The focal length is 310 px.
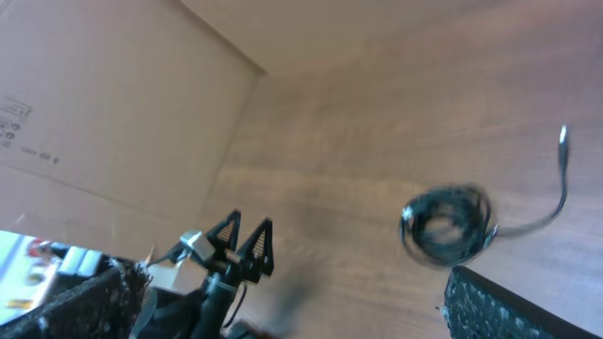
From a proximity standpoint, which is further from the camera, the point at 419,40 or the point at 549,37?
the point at 419,40

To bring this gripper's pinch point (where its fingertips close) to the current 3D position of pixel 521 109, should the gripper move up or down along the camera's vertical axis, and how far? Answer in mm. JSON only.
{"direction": "up", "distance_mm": 123}

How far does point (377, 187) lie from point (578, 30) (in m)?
0.380

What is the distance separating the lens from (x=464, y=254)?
429 millimetres

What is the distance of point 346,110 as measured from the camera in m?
0.731

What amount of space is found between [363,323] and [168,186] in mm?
748

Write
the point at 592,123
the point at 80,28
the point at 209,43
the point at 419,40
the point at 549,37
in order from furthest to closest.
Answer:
1. the point at 209,43
2. the point at 80,28
3. the point at 419,40
4. the point at 549,37
5. the point at 592,123

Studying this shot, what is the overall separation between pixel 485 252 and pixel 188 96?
930 mm

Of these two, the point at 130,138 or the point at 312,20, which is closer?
the point at 312,20

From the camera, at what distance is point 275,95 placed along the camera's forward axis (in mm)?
1009

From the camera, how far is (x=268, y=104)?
1015mm

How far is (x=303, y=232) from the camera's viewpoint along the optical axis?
0.663 metres

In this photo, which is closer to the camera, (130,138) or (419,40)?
(419,40)

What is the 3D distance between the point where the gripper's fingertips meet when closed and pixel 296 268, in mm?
567

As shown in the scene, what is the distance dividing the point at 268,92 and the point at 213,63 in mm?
222

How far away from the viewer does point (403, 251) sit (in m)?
0.492

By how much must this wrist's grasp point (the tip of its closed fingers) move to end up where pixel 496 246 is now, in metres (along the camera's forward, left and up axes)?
(0.313, -0.266, -0.070)

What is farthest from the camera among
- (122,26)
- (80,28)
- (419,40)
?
(122,26)

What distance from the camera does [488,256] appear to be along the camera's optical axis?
40.8cm

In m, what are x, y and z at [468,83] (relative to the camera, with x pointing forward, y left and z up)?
(0.536, -0.300, 0.150)

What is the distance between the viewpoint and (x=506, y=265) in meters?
0.391

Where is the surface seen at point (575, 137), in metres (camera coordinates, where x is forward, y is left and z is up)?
(0.396, -0.362, 0.039)

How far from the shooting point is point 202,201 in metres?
1.061

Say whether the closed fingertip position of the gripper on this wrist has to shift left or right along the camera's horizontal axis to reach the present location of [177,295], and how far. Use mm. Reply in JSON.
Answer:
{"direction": "left", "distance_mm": 177}

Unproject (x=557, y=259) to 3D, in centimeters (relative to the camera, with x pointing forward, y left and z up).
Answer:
(36.0, -30.7, -10.9)

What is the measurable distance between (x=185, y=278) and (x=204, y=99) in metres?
0.585

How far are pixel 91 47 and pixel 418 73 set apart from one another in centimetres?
85.0
